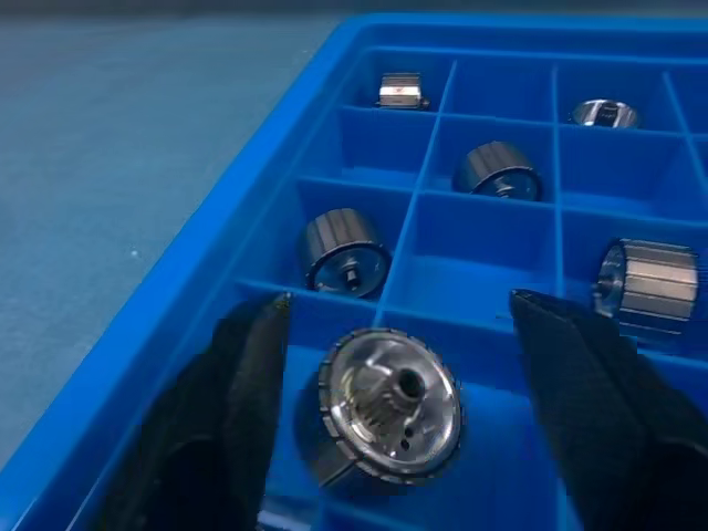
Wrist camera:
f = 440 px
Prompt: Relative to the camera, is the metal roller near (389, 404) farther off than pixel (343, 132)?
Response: no

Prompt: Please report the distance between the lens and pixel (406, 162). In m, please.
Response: Depth: 0.22 m.

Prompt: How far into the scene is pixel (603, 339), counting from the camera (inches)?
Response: Its depth is about 3 in.

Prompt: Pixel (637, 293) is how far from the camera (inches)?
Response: Pixel (637, 293) sits about 6 in away.

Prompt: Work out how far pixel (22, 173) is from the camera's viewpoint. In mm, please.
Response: Approximately 298 mm.

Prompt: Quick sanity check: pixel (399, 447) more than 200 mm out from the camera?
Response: no

